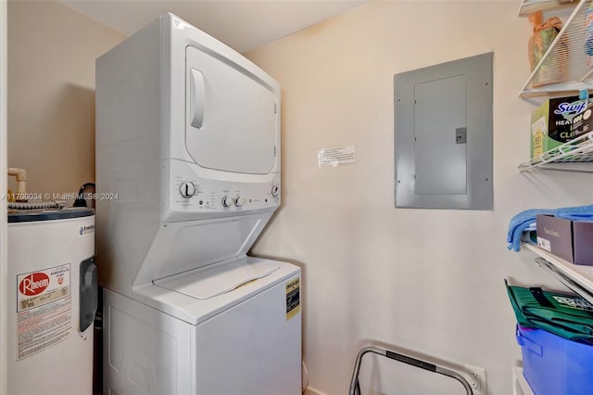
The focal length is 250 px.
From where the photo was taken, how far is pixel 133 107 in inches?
44.9

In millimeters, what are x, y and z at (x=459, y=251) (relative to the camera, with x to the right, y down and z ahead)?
(861, 287, 1318)

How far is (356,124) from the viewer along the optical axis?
158 centimetres

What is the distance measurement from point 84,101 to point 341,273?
1.99 meters

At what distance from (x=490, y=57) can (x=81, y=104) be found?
2342 millimetres

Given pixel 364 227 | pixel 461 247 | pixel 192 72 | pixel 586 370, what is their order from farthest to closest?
pixel 364 227
pixel 461 247
pixel 192 72
pixel 586 370

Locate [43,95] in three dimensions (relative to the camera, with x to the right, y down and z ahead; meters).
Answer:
(-1.42, -0.57, 1.40)

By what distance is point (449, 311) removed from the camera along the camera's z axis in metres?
1.34

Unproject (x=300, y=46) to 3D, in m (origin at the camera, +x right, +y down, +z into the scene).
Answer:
(0.03, -1.07, 1.78)

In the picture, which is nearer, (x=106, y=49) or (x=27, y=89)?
(x=27, y=89)

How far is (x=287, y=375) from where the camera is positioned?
1466mm

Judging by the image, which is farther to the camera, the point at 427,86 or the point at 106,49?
the point at 106,49

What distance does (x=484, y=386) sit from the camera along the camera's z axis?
4.15 feet

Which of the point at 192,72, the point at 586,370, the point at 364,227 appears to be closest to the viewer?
the point at 586,370

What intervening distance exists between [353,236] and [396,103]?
0.84 m

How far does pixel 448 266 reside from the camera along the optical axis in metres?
1.34

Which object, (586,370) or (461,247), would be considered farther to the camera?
(461,247)

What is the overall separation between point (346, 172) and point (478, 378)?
4.22ft

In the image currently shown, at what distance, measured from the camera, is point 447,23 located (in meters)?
1.33

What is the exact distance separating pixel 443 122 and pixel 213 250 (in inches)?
58.4

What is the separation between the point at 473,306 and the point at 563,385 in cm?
53

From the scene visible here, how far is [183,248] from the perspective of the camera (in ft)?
4.21

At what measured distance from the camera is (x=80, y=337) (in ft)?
3.65
